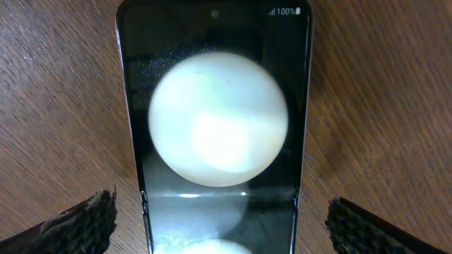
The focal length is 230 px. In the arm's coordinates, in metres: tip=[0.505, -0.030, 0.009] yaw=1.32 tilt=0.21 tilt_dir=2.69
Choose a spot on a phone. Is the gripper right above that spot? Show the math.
Phone: pixel (219, 215)
Going straight down, the gripper lands at: (223, 193)
Gap right in the image ≈ -0.002 m
Gap up in the image ≈ -0.013 m
Image right, in the arm's axes = (cos(yaw), sin(yaw)) = (cos(1.32), sin(1.32)) = (0.248, 0.969)
Image up, in the arm's axes = (-sin(yaw), cos(yaw)) = (-0.969, 0.248)
Move = gap right × image right + gap up × image up = -0.002 × (0.248, 0.969) + (-0.013) × (-0.969, 0.248) = (0.012, -0.005) m
Goal = tip + move = (0.505, -0.030) + (0.012, -0.005) = (0.517, -0.035) m
Distance to move = √(0.012² + (-0.005)²) = 0.013 m
Lined up (within 0.02 m)? 0.013 < 0.02, so yes
